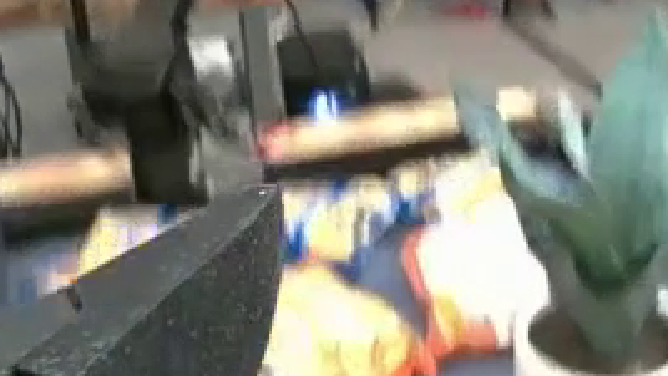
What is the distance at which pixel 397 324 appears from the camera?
1.757ft

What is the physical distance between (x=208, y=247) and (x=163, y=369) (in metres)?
0.014

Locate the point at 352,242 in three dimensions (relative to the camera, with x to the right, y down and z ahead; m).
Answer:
(0.017, 0.040, 0.637)

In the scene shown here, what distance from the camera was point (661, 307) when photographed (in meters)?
0.433

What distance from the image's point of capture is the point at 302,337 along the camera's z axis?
52.6 centimetres

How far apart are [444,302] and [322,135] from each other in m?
0.339

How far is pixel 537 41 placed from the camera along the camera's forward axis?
3485 mm

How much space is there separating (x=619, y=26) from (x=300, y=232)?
337.5cm

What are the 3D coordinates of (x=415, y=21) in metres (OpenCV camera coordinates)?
(0.402, -0.820, 3.929)

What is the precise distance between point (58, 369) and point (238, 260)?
30 mm

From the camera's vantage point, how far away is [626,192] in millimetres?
418

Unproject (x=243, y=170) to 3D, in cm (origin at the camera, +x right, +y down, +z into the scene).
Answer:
(-8.0, -1.8, 78.0)

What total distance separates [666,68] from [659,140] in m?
0.043

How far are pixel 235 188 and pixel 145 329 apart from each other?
0.686 meters

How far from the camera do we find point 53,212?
0.751m

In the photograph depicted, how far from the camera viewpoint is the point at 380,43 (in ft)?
11.952

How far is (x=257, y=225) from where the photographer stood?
10.0 cm

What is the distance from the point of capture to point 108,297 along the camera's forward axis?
0.257 feet
